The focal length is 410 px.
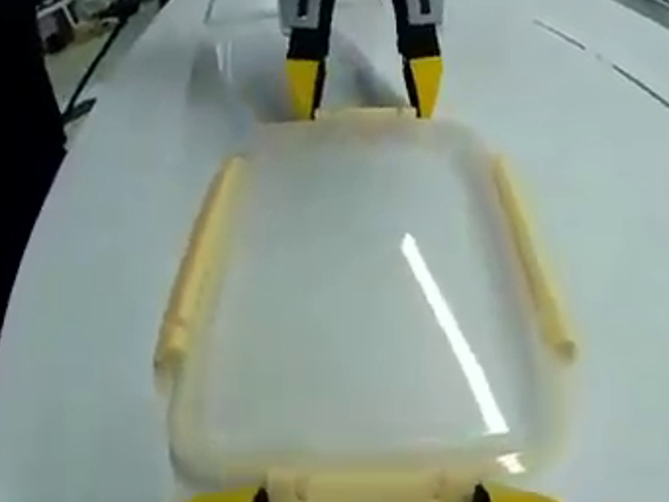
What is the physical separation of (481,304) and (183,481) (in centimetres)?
13.1

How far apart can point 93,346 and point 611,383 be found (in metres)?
0.22

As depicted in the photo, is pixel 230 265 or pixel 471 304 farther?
pixel 230 265

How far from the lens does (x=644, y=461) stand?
105 millimetres

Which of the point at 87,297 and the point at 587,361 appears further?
the point at 87,297

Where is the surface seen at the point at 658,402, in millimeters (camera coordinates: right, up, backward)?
(129, -56, -119)

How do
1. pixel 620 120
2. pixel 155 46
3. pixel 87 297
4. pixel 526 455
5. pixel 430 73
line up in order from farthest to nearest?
pixel 155 46 > pixel 620 120 > pixel 430 73 > pixel 87 297 > pixel 526 455

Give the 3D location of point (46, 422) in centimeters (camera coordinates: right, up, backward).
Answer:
(-12.5, -6.6, -13.4)

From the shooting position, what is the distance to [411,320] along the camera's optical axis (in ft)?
0.51

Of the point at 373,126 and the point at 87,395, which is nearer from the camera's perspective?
the point at 87,395

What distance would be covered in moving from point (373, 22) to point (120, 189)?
1.200ft

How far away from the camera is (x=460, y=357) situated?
0.14 metres

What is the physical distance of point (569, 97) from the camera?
30.3 centimetres

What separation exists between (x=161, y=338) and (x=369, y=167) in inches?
5.53

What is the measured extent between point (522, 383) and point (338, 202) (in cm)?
12.2

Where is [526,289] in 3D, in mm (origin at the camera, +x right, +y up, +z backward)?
(81, -14, -161)

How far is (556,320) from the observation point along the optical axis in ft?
0.45

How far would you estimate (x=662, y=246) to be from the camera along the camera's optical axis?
0.18 meters

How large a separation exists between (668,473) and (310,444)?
135mm

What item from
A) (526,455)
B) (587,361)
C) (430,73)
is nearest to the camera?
(526,455)

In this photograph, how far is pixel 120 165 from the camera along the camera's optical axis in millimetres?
260

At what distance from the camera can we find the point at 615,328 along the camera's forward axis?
146 mm

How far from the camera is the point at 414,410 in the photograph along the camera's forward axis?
13.1 centimetres
